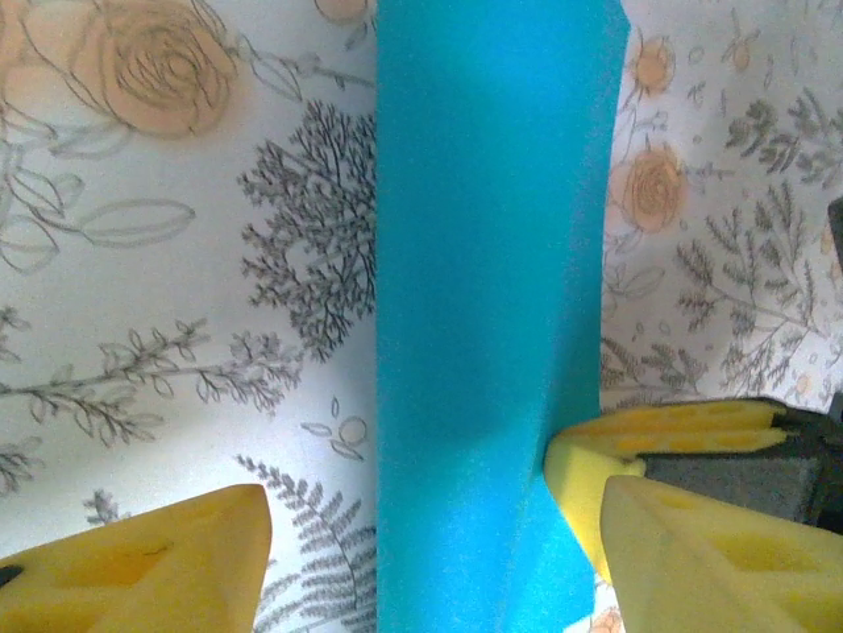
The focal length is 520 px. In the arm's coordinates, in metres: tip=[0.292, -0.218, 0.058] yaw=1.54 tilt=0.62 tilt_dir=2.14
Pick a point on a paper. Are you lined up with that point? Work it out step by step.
Paper: pixel (488, 292)
Going straight down, the gripper lands at: (350, 437)
Error right in the picture ≈ 0.032 m
Error up in the picture ≈ 0.036 m
Picture right, in the arm's axes = (cos(yaw), sin(yaw)) = (cos(1.54), sin(1.54)) = (0.031, 1.000)
Picture up, in the arm's axes = (-sin(yaw), cos(yaw)) = (-1.000, 0.031)
Move = error right × picture right + error up × picture up = 0.032 × (0.031, 1.000) + 0.036 × (-1.000, 0.031) = (-0.035, 0.033) m
New position = tip + move = (0.292, -0.218) + (-0.035, 0.033) = (0.257, -0.185) m
Length of the move = √((-0.035)² + 0.033²) = 0.048 m
Lined up (within 0.02 m)? 0.048 ≥ 0.02, so no
